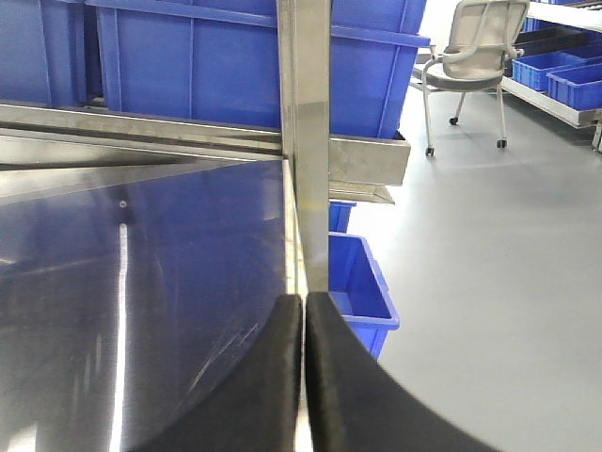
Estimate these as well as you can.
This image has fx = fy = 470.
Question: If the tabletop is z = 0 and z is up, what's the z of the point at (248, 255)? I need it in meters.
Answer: 0.000

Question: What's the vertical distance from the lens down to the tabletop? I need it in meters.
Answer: 0.219

